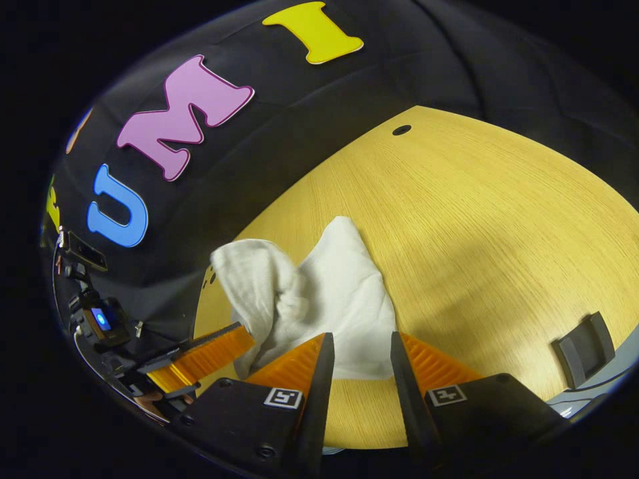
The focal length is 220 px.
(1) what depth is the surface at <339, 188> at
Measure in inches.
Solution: 18.8 inches or so.
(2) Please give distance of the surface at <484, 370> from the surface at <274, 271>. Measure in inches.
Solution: 10.9 inches or so.
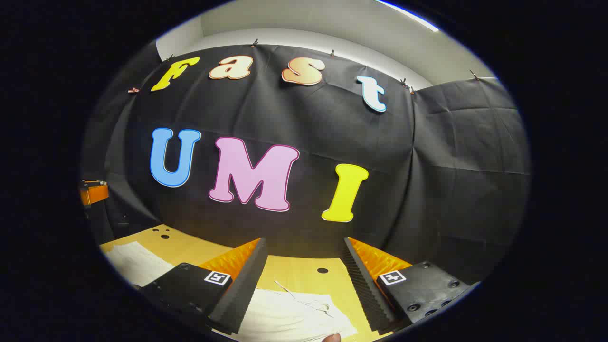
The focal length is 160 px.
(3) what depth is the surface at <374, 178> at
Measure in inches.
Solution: 30.9 inches or so.
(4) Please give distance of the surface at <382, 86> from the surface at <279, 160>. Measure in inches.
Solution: 36.1 inches or so.
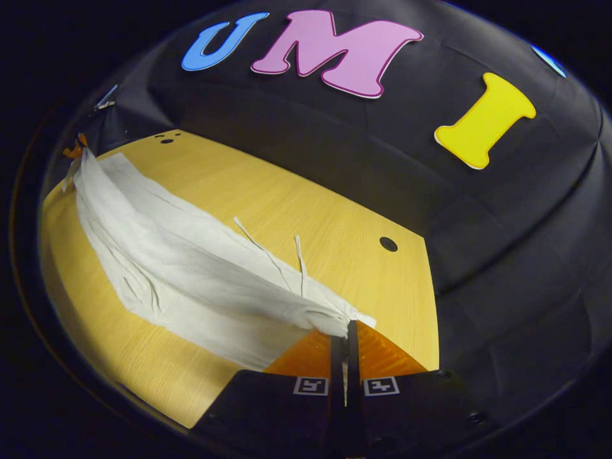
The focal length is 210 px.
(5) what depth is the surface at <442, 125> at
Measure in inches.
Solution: 13.9 inches or so.
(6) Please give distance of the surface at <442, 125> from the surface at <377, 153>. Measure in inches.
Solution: 7.8 inches or so.
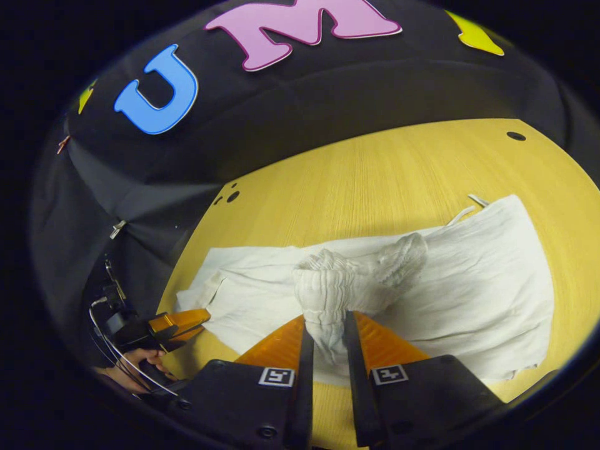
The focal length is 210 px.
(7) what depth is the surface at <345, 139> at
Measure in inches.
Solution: 21.1 inches or so.
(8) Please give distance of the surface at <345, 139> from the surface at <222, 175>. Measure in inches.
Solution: 18.2 inches or so.
